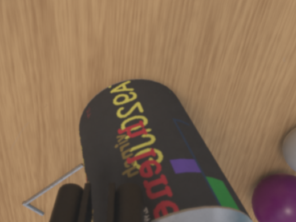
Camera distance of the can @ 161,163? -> 0.148 meters
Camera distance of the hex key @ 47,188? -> 0.246 meters
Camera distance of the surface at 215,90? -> 0.236 meters
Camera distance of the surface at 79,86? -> 0.204 meters
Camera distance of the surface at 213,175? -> 0.151 meters
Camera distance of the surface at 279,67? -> 0.239 meters
